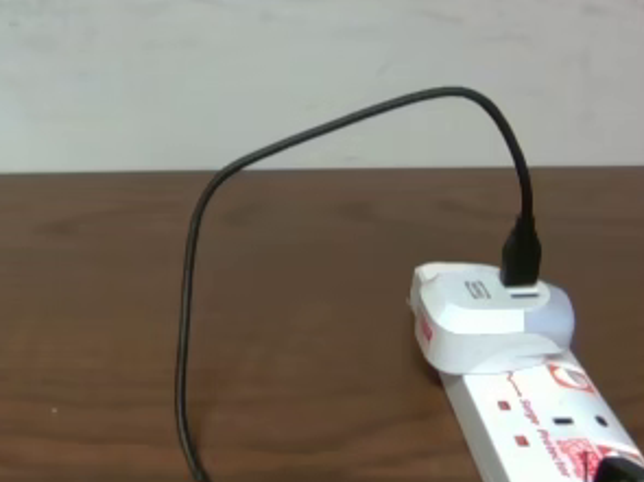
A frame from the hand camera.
* **the socket at (529, 430) depth (from camera):** 31 cm
* **the point at (437, 293) depth (from camera):** 36 cm
* **the point at (132, 280) depth (from camera):** 45 cm
* **the pale wall at (173, 18) depth (from camera):** 55 cm
* **the point at (428, 70) depth (from camera):** 59 cm
* **the point at (158, 422) depth (from camera):** 33 cm
* **range to the point at (525, 480):** 29 cm
* **sensor-to-point at (147, 426) distance:** 33 cm
